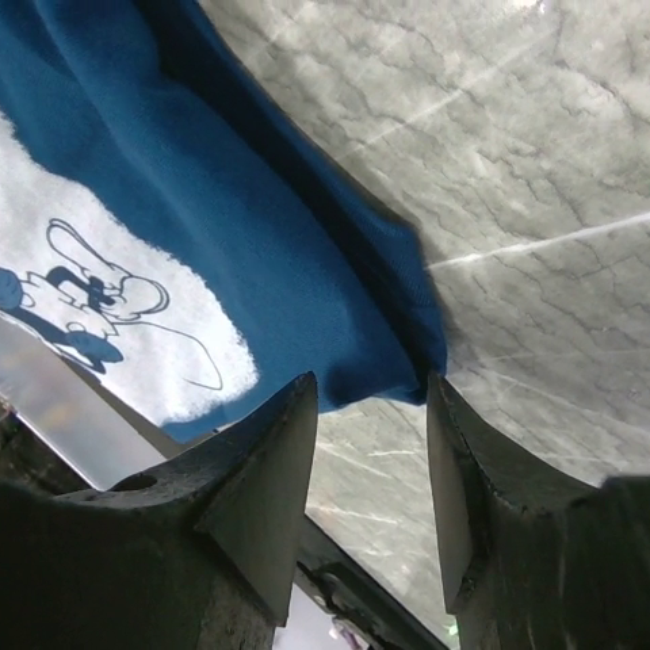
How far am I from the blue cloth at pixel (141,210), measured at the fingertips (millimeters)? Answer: Roughly 94 millimeters
